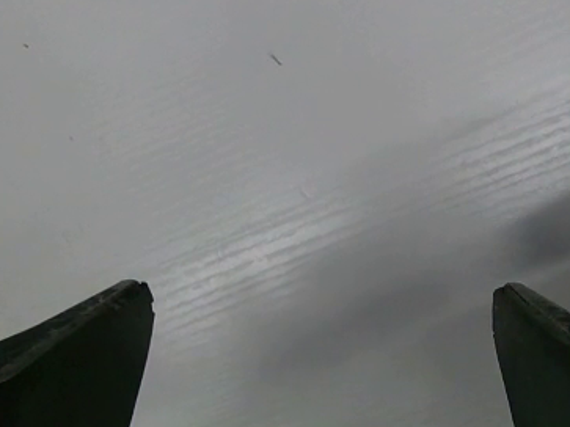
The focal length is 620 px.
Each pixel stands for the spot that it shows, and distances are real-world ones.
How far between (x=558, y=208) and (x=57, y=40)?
0.748 ft

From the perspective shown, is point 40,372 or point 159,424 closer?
point 40,372

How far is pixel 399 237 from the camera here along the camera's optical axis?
25.7 centimetres

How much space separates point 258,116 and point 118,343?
0.153 meters

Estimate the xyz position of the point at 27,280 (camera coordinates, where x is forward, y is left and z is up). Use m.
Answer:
(0.267, 0.107, -0.028)

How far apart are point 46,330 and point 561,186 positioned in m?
0.216

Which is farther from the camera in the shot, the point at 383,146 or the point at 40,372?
the point at 383,146

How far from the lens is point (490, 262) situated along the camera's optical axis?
0.829ft

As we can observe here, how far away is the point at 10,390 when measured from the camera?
0.091 m

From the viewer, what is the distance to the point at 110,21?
0.276 metres

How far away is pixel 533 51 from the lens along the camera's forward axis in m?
0.260

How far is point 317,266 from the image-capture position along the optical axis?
0.258 meters

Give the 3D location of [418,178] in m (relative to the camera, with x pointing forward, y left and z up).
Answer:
(0.259, -0.057, 0.015)

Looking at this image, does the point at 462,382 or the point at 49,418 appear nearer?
the point at 49,418

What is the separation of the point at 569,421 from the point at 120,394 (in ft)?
0.292

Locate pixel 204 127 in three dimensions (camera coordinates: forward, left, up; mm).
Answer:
(268, 34, 36)

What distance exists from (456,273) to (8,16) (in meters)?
0.223

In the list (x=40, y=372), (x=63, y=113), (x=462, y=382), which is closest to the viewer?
(x=40, y=372)

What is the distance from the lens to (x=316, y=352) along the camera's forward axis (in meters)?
0.255

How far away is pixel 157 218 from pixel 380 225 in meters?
0.094

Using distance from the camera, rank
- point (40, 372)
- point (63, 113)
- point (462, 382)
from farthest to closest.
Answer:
point (63, 113), point (462, 382), point (40, 372)

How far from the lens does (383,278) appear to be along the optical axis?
0.256m

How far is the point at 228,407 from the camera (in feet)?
0.838
